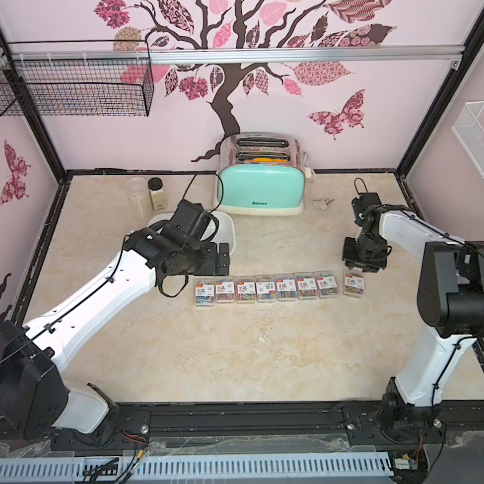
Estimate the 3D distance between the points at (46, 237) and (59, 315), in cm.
76.2
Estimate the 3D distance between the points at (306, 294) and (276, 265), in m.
0.12
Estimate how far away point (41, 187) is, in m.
1.15
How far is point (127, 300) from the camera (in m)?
0.52
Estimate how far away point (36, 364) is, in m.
0.40
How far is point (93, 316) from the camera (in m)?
0.47
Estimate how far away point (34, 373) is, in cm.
39.7
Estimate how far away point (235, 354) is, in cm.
85.6
